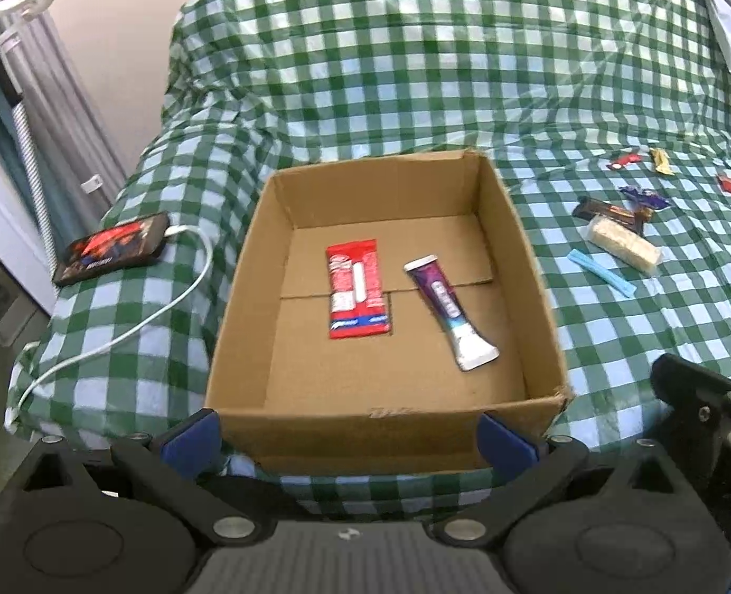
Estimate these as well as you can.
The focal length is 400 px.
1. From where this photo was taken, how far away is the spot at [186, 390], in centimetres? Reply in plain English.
The z-distance from the camera to the spot at [186, 390] is 33.8 cm.
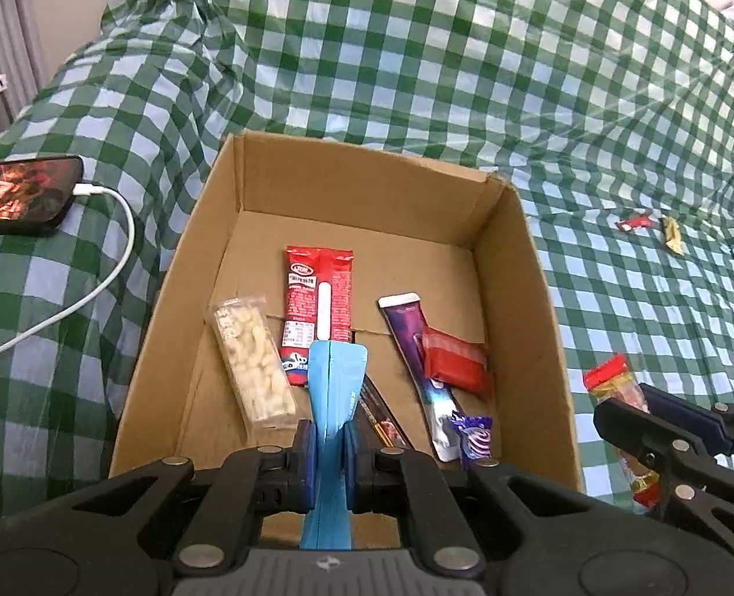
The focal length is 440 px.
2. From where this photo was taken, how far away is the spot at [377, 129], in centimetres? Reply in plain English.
The z-distance from the camera to the spot at [377, 129] is 61.3 cm.
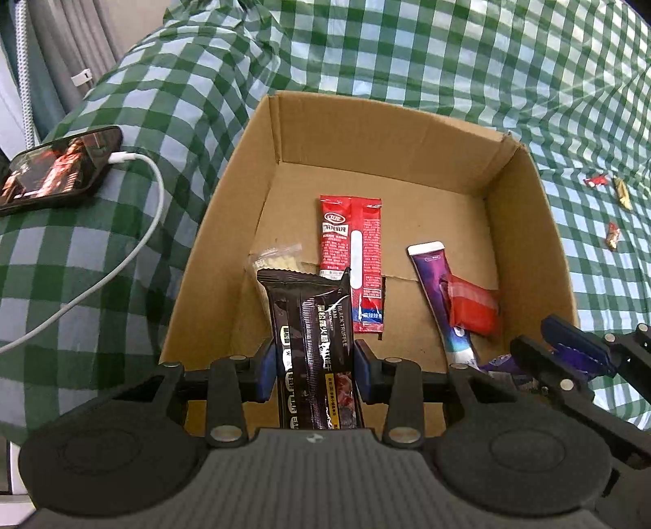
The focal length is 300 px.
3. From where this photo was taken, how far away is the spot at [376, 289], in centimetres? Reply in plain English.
The z-distance from the camera to the spot at [376, 289] is 26.9 cm.
